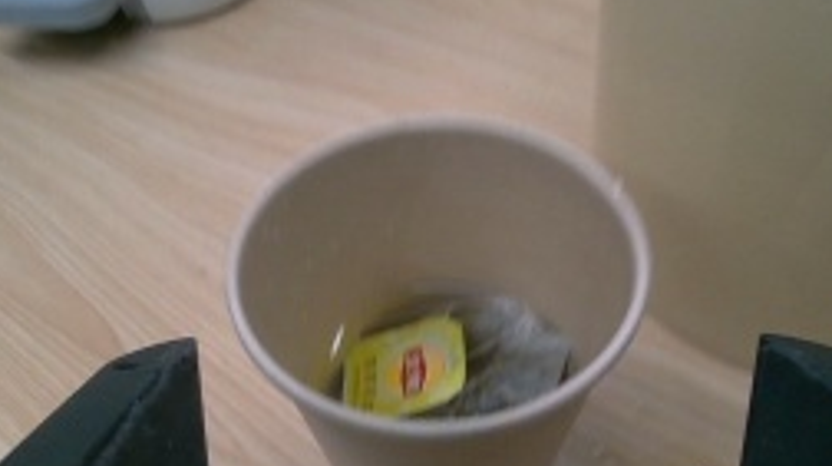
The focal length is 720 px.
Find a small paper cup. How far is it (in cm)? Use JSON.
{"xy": [440, 375], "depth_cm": 17.1}
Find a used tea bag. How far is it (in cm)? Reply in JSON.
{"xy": [503, 351], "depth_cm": 17.6}
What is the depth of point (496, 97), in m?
0.285
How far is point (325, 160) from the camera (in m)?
0.143
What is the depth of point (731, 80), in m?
0.150
